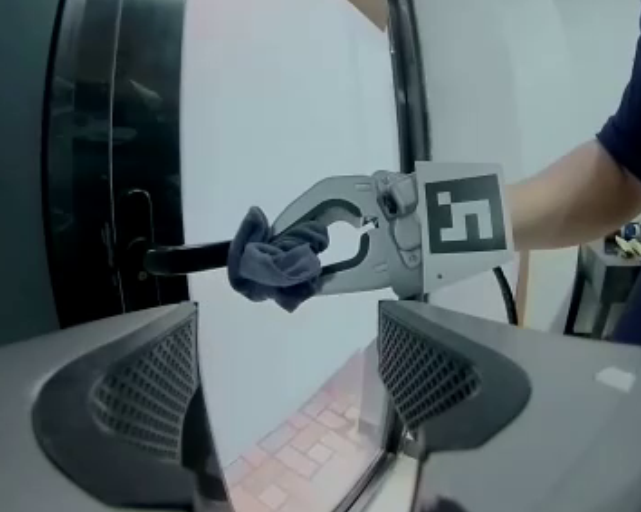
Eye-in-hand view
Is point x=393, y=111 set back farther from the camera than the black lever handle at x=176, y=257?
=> yes
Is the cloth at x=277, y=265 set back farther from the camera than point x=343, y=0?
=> no
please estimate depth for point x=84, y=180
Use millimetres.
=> 143 mm
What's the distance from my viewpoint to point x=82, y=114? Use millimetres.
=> 128 mm
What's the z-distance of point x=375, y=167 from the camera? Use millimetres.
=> 638 mm
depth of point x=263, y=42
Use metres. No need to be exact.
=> 0.30 m
